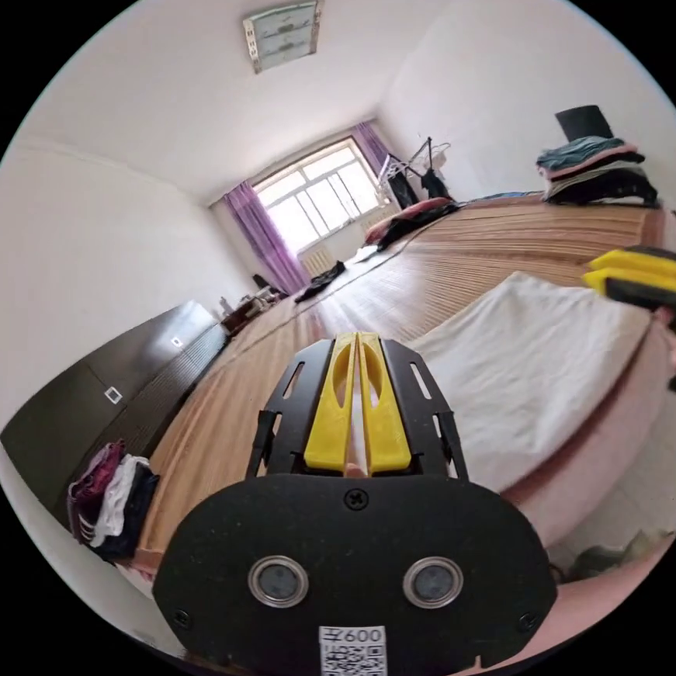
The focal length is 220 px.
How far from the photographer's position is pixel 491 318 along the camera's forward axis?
0.402 metres

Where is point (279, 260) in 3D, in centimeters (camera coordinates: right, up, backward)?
(-149.4, 194.6, -525.3)

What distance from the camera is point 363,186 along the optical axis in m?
5.010

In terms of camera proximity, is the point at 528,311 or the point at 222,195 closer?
the point at 528,311

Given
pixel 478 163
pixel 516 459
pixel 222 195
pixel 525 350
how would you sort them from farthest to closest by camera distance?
pixel 222 195 > pixel 478 163 > pixel 525 350 > pixel 516 459

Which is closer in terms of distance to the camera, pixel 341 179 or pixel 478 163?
pixel 478 163

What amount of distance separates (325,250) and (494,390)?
225.78 inches

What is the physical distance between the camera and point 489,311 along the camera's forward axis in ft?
1.375

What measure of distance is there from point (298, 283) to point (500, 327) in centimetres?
545.3

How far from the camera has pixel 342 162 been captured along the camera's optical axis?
474.2 cm

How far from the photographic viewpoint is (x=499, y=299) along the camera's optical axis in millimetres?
420

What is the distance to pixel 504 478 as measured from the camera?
185mm

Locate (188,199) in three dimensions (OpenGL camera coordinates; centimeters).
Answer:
(-352.0, 313.1, -378.0)

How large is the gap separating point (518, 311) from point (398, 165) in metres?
4.297

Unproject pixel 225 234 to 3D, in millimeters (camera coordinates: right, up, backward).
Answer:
(-2956, 2649, -4913)

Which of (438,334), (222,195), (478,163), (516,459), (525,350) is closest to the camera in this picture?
(516,459)

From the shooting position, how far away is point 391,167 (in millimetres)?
3277

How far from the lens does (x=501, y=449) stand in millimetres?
207

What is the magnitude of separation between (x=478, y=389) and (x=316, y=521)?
13.74 inches

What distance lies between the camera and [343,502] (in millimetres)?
47

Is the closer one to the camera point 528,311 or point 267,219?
point 528,311

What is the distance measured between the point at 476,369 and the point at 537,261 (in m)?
0.450

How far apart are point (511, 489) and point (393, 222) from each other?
2.070 meters
